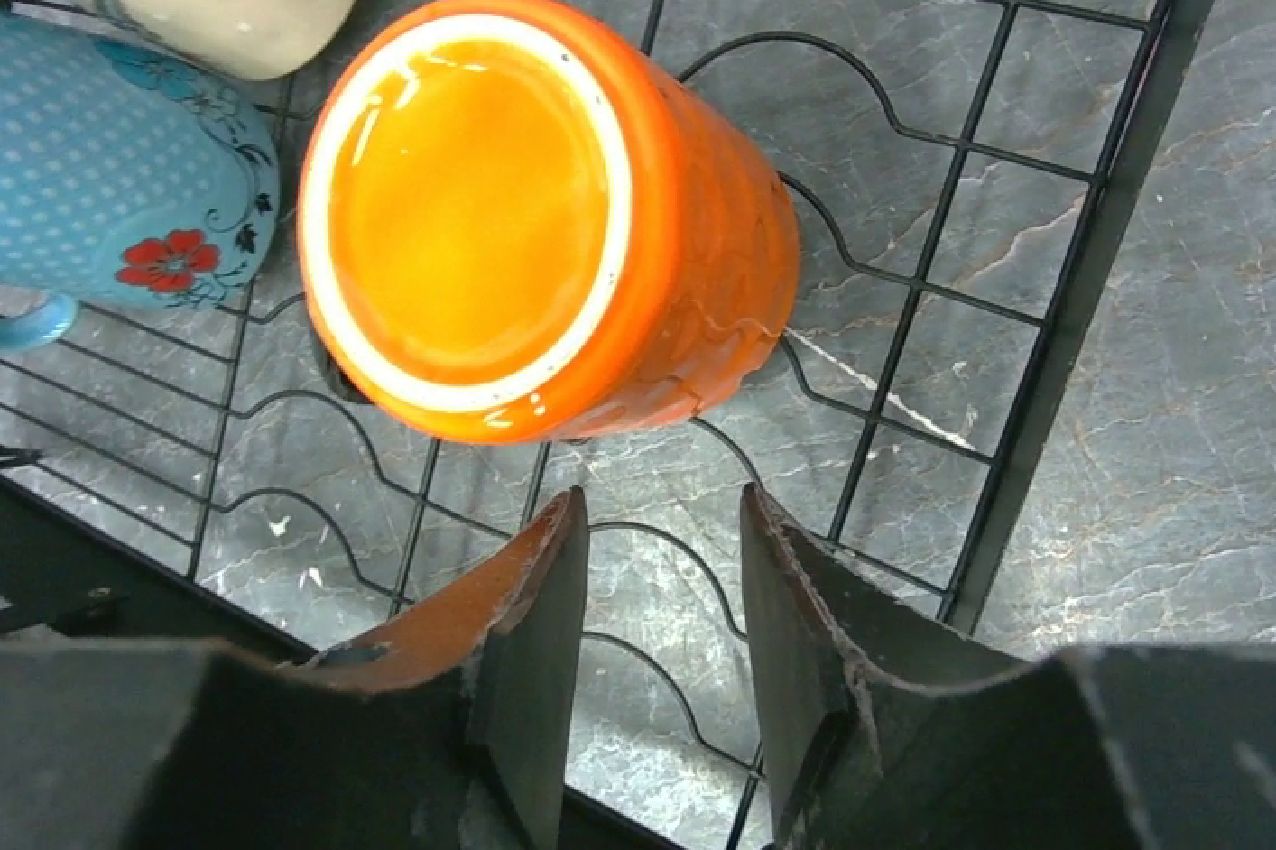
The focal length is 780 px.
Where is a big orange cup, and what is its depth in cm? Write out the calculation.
Location: (549, 226)
Opposite edges: (398, 415), (665, 75)
Span in pixels = √((665 − 398)² + (415 − 75)²) = 432 px
Physical span ≈ 7.8 cm
Depth = focal length × physical span / span in pixels = 780 × 7.8 / 432 = 14.1 cm
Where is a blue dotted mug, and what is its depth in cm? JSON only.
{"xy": [92, 154], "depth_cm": 20.7}
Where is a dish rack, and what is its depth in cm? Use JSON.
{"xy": [150, 426], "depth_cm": 30.8}
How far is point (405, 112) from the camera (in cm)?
14.2
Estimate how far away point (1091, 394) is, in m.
0.206
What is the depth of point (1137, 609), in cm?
20.5
